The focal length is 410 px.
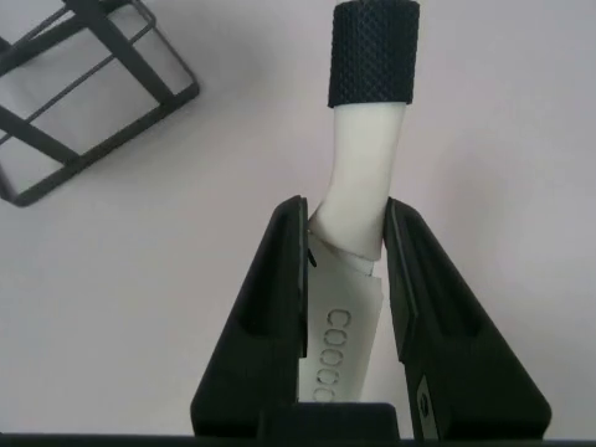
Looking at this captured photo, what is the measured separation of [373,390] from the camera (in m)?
0.238

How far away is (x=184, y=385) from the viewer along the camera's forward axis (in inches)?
9.91

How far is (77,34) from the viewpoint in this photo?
1.144 feet

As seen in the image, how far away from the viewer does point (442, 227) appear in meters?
0.261

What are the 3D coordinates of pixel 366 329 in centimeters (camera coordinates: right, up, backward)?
(2.1, -3.2, -12.3)

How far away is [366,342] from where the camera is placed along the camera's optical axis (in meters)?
0.126

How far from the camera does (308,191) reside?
0.280m

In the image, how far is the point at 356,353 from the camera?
12.7cm

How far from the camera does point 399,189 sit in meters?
0.275

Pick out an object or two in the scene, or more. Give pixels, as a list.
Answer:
- white knife [361, 186]
